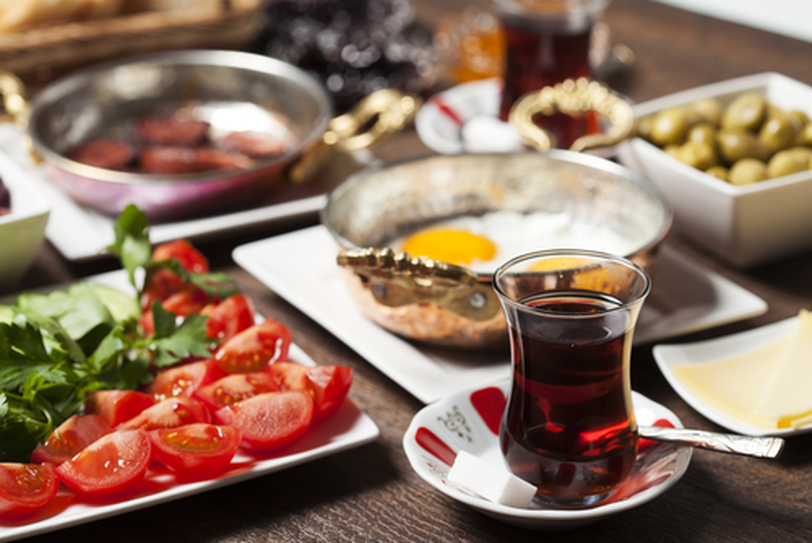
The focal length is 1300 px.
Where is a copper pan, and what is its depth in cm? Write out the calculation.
Pixel: (478, 194)
Edges: (345, 272), (637, 174)
Apparent span = sqrt((637 - 345)^2 + (272 - 174)^2) = 308 px
True span ≈ 13.9 cm
Depth = focal length * true span / apparent span = 1300 * 13.9 / 308 = 58.7 cm
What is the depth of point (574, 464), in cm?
43.6
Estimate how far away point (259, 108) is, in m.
0.78
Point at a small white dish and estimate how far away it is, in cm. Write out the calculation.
Pixel: (468, 368)
Edges: (234, 256), (765, 309)
Apparent span = sqrt((765 - 234)^2 + (309 - 256)^2) = 534 px
True span ≈ 22.9 cm
Depth = focal length * true span / apparent span = 1300 * 22.9 / 534 = 55.7 cm
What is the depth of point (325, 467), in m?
0.48
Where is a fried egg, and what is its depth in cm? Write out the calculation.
Pixel: (507, 238)
Edges: (390, 244), (630, 241)
Apparent span = sqrt((630 - 390)^2 + (244 - 241)^2) = 240 px
True span ≈ 10.8 cm
Depth = focal length * true span / apparent span = 1300 * 10.8 / 240 = 58.5 cm
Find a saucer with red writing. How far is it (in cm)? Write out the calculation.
Pixel: (481, 443)
Edges: (403, 439), (679, 478)
Apparent span = sqrt((679 - 403)^2 + (478 - 439)^2) = 279 px
True span ≈ 9.8 cm
Depth = focal length * true span / apparent span = 1300 * 9.8 / 279 = 45.7 cm
